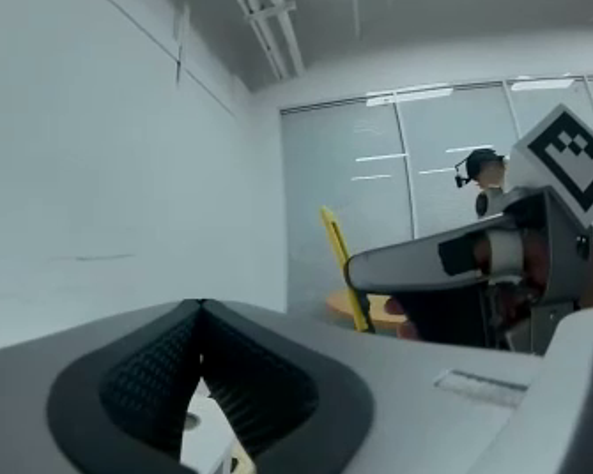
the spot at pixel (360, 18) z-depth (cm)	217
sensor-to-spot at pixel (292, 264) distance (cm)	241
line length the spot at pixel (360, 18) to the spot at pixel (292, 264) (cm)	242
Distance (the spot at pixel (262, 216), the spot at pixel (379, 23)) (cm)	217
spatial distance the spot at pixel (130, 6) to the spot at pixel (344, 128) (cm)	193
